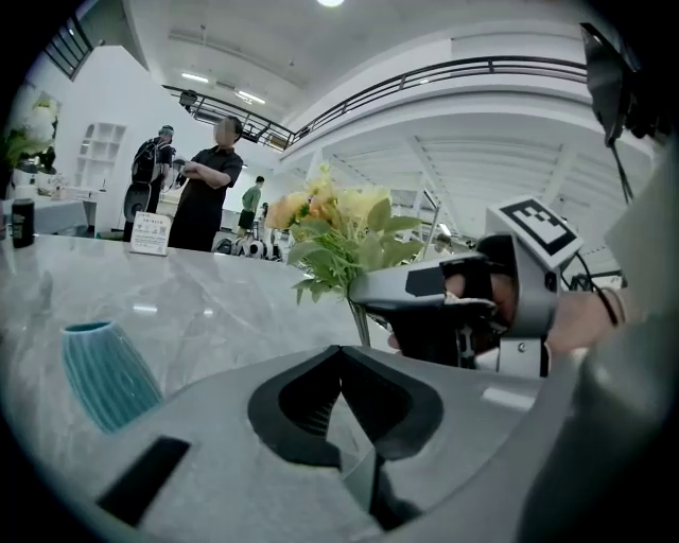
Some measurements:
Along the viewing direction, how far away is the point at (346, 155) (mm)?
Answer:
2993
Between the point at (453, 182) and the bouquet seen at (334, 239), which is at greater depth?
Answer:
point at (453, 182)
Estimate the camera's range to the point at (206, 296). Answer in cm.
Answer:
26.7
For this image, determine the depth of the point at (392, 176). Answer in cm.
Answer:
325.2
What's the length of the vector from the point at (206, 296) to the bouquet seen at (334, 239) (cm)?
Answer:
30.7
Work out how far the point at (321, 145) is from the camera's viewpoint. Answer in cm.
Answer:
253.5
